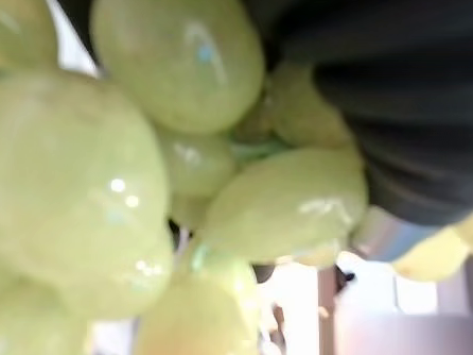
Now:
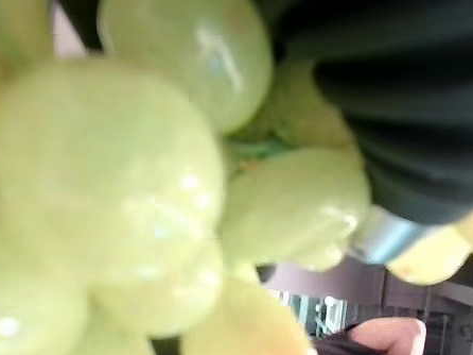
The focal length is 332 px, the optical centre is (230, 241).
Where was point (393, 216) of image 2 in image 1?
on the gripper
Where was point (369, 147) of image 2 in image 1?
on the gripper
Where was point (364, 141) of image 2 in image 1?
on the gripper
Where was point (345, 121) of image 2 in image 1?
on the gripper
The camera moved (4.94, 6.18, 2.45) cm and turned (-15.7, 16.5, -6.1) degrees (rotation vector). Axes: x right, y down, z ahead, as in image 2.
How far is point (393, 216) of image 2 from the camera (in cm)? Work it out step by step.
In image 1: it moves with the camera, so can't triangulate
Depth by eye ≈ 7.3 cm
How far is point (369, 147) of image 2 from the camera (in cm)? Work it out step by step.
In image 1: it moves with the camera, so can't triangulate
Depth by eye ≈ 6.4 cm
